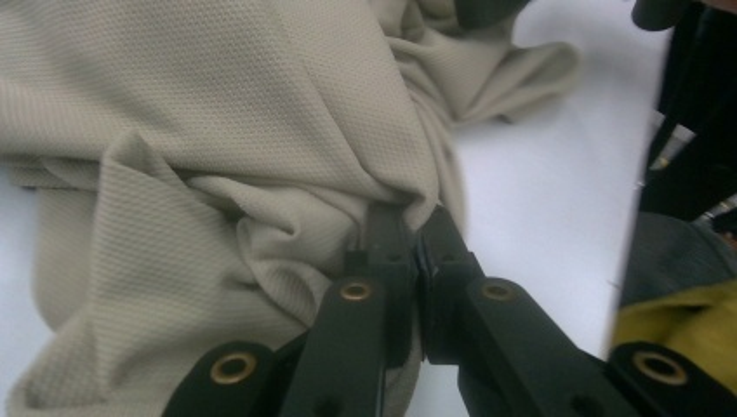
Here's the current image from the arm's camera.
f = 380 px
How far away from the viewer does the point at (244,374) sit?
Depth: 5.6 centimetres.
Report the depth value at the point at (703,249).
Estimated at 26.9 centimetres.
hey which is further back, the point at (426,379) or the point at (478,376)
I'd go with the point at (426,379).
